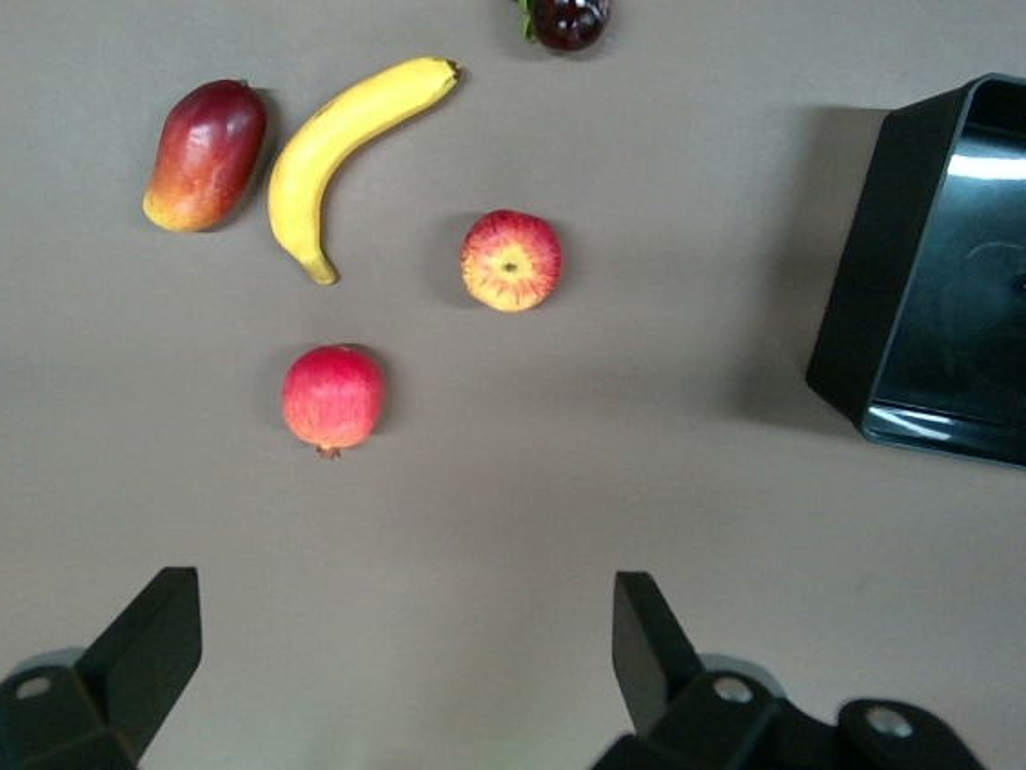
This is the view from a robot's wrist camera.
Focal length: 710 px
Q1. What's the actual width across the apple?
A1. 7.2 cm

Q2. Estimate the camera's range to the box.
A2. 54.7 cm

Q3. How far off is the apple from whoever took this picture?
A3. 49.3 cm

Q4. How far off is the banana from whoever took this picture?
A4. 51.1 cm

